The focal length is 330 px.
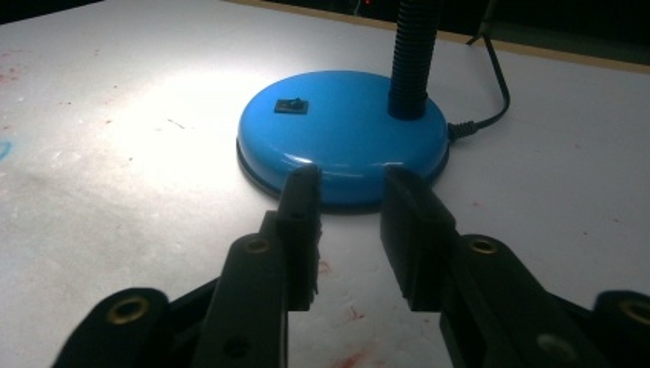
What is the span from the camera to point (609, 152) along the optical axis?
0.229 m

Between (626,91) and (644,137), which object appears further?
(626,91)

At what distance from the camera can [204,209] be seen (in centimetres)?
18.7

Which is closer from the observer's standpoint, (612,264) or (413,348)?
(413,348)

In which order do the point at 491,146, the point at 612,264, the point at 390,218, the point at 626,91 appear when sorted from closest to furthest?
the point at 390,218 → the point at 612,264 → the point at 491,146 → the point at 626,91

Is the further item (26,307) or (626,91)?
(626,91)

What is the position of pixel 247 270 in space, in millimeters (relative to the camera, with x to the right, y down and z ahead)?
(-15, 17, 65)

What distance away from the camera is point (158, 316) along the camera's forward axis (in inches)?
2.16

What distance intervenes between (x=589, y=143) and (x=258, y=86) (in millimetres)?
266

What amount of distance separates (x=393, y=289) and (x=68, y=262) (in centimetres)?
15.5

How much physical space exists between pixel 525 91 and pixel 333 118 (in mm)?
200

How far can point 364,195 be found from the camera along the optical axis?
17.8 cm

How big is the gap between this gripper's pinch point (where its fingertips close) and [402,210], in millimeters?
34

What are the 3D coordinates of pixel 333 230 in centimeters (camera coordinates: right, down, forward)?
(0.5, 2.5, 17.6)

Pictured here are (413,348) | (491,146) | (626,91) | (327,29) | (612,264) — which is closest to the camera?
(413,348)

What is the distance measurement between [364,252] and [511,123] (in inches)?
6.87

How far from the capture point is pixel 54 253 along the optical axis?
16.4cm

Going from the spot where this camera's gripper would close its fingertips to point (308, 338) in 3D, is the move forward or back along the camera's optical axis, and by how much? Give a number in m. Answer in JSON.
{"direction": "forward", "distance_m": 0.021}

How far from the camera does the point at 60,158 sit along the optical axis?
0.725ft

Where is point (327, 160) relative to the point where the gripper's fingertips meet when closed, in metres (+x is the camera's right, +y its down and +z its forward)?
(-0.007, -0.019, 0.068)

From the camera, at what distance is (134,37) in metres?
0.397

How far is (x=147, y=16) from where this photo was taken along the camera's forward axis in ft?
1.507

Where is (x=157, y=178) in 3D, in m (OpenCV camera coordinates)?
(-0.104, -0.003, 0.207)

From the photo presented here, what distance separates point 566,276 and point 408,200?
0.418 feet

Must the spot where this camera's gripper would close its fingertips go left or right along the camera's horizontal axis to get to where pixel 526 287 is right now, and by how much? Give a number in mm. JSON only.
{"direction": "right", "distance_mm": 26}

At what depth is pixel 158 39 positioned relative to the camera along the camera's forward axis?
0.393m

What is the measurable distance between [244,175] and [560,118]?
24.9cm
